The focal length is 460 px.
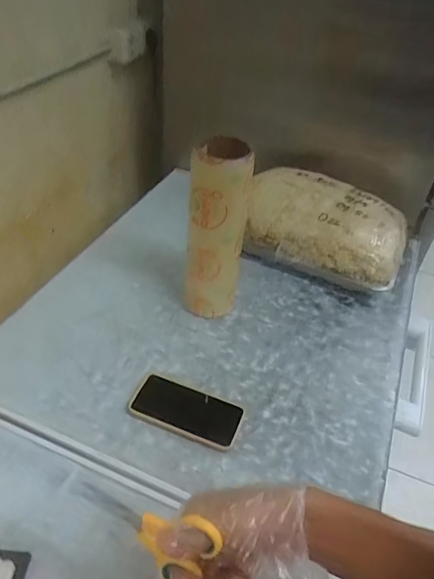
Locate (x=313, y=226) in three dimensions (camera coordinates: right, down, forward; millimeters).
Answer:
(194, -126, 920)

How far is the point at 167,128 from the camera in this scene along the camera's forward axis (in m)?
1.418

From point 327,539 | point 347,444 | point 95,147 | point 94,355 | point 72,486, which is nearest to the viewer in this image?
point 327,539

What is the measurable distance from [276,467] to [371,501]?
0.446 ft

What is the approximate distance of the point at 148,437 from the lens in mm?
664

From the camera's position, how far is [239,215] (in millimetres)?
708

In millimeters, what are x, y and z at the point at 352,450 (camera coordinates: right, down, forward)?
(201, 239, 680)

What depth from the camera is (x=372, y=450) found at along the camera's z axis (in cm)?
68.7

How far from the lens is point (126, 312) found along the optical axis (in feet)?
2.742

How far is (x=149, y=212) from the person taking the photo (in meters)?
0.931

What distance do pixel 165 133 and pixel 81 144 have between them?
302 millimetres

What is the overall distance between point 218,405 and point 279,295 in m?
0.296

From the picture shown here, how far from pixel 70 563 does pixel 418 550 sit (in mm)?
389

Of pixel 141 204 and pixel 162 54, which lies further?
pixel 162 54

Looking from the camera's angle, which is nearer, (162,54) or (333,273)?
(333,273)

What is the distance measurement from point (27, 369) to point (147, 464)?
0.848 ft

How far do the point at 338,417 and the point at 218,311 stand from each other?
274 millimetres

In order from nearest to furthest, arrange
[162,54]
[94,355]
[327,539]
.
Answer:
[327,539], [94,355], [162,54]

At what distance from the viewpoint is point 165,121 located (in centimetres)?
140.2

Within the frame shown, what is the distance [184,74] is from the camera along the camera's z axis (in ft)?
4.226

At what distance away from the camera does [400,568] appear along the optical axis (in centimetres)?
35.7

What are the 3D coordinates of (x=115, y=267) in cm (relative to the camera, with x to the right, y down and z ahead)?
(-19.9, -4.3, 90.0)

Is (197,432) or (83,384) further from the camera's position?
(83,384)
